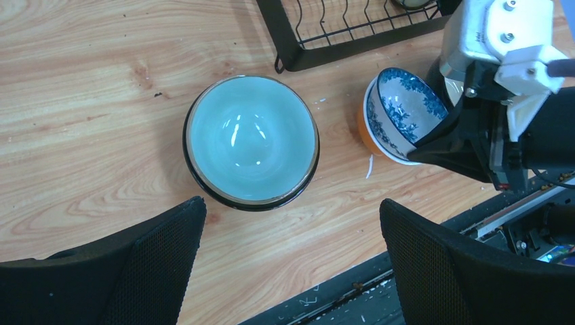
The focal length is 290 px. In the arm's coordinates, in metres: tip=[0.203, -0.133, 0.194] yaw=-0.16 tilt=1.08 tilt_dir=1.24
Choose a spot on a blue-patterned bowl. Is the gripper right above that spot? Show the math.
Blue-patterned bowl: pixel (406, 111)
Where the gripper would land: (249, 208)
Error right in the picture ~ 0.201 m
Error up in the picture ~ 0.131 m
Picture right, in the arm's axes = (cos(yaw), sin(yaw)) = (cos(-0.16), sin(-0.16)) = (0.987, -0.159)
Picture up, in the arm's axes = (-sin(yaw), cos(yaw)) = (0.159, 0.987)
Move = error right * picture right + error up * picture up = 0.201 * (0.987, -0.159) + 0.131 * (0.159, 0.987) = (0.219, 0.097) m
Target = tip + move = (0.203, -0.133) + (0.219, 0.097) = (0.422, -0.036) m
Length of the move = sqrt(0.219**2 + 0.097**2) = 0.240 m
Lined up (within 0.02 m)? 0.240 >= 0.02, so no
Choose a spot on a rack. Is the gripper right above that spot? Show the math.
Rack: pixel (324, 30)
Where the gripper would land: (249, 208)
Error right in the picture ~ 0.098 m
Error up in the picture ~ 0.239 m
Picture right, in the arm's axes = (cos(yaw), sin(yaw)) = (cos(-0.16), sin(-0.16)) = (0.987, -0.159)
Picture up, in the arm's axes = (-sin(yaw), cos(yaw)) = (0.159, 0.987)
Move = error right * picture right + error up * picture up = 0.098 * (0.987, -0.159) + 0.239 * (0.159, 0.987) = (0.135, 0.220) m
Target = tip + move = (0.203, -0.133) + (0.135, 0.220) = (0.338, 0.087) m
Length of the move = sqrt(0.135**2 + 0.220**2) = 0.258 m
Lined up (within 0.02 m)? 0.258 >= 0.02, so no
